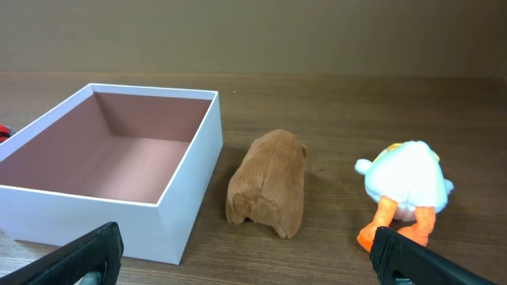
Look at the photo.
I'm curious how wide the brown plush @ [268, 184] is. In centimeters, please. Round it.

8

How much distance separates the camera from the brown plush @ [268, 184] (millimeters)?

242

